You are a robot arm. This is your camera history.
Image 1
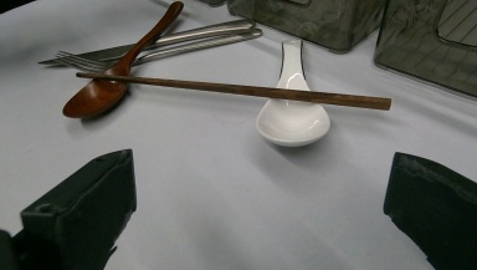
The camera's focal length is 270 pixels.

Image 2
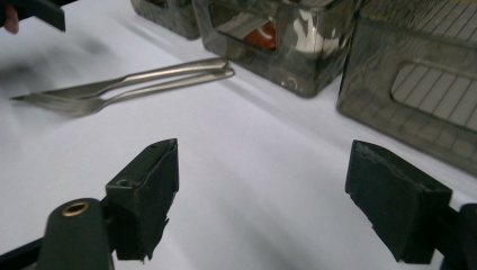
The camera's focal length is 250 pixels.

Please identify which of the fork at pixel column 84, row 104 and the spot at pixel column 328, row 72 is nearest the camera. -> spot at pixel column 328, row 72
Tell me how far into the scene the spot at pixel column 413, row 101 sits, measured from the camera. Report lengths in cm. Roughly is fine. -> 19
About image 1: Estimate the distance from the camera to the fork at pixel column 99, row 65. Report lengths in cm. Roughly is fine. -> 26
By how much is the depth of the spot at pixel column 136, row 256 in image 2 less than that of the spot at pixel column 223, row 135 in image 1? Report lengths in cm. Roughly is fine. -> 11
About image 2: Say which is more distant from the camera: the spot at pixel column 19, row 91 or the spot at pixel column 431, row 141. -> spot at pixel column 19, row 91
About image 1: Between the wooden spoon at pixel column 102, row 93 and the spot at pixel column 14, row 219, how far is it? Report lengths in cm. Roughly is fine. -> 11
